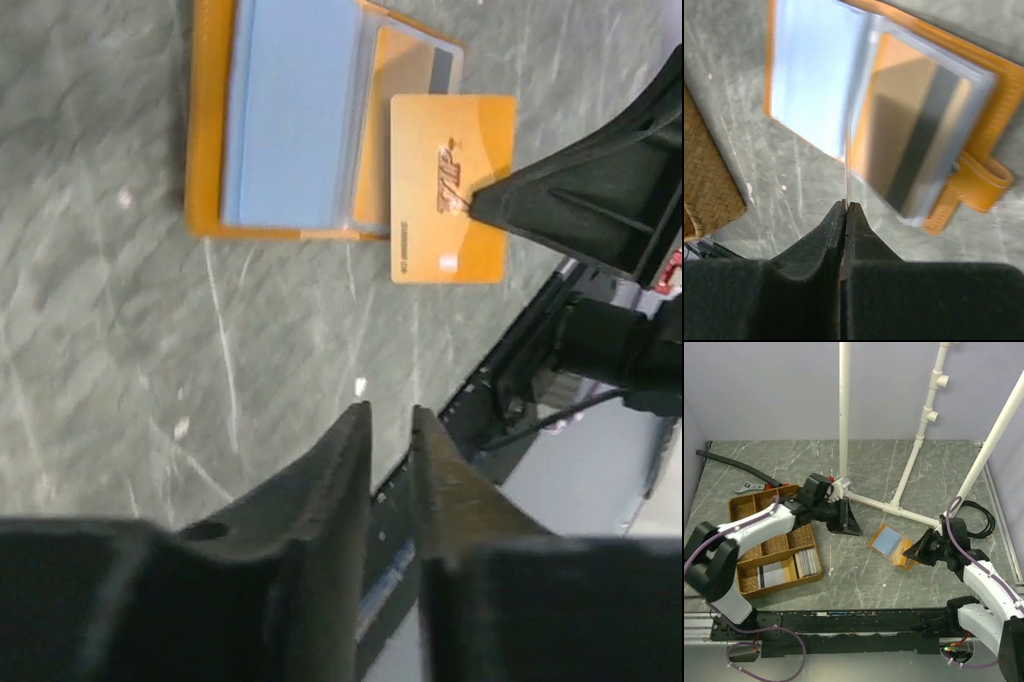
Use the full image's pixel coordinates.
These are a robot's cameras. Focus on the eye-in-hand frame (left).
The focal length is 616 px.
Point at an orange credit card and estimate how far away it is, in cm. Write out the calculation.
Location: (452, 185)
Endpoints: (452, 94), (452, 283)
Size in pixels = 283 - 94 = 189 px
Physical size ≈ 8.6 cm
Depth = focal length * physical size / size in pixels = 616 * 8.6 / 189 = 28.0 cm
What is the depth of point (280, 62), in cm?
22.8
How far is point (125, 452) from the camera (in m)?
0.237
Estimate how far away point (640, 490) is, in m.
0.910
